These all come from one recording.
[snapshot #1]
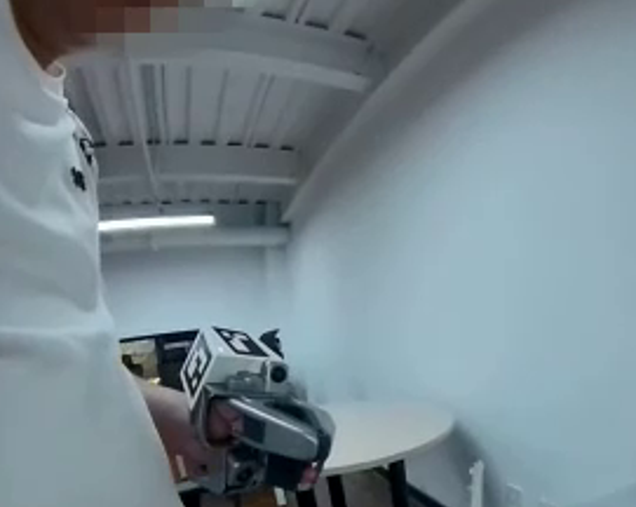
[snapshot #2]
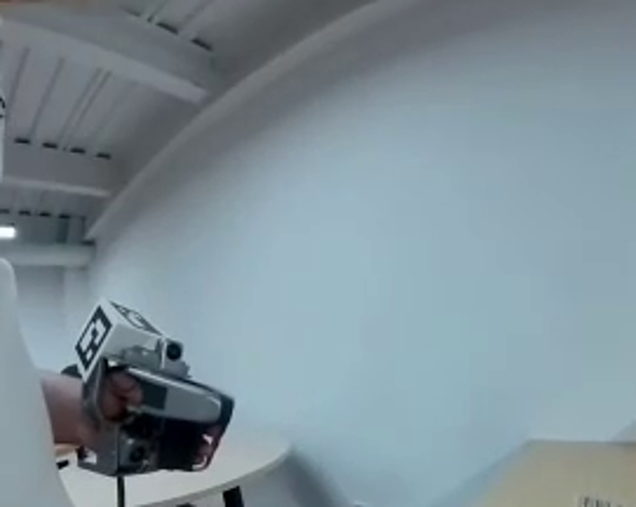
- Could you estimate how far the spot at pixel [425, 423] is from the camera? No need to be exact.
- Maybe 4 ft.
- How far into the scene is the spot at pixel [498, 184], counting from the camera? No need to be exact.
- Maybe 4 ft.
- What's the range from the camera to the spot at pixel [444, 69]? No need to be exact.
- 5 ft.
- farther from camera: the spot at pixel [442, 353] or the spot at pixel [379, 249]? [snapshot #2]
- The spot at pixel [379, 249], it's more distant.
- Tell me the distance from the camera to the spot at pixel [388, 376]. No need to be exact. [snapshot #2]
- 4 ft from the camera.
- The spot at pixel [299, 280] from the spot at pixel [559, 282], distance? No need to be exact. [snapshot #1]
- 12 ft or so.
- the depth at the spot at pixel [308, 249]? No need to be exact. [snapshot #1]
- Estimated at 13 ft.
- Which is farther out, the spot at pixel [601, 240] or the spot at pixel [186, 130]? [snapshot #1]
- I'd go with the spot at pixel [186, 130].
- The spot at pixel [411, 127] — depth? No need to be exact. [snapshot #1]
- I'd estimate 7 ft.
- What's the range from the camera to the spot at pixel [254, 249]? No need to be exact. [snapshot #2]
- Roughly 7 ft.
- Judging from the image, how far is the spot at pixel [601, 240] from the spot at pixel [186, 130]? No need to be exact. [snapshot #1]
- roughly 12 ft
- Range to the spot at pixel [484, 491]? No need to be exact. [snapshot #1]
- About 4 ft from the camera.
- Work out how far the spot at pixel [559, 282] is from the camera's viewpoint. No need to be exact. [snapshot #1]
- It's about 3 ft away.
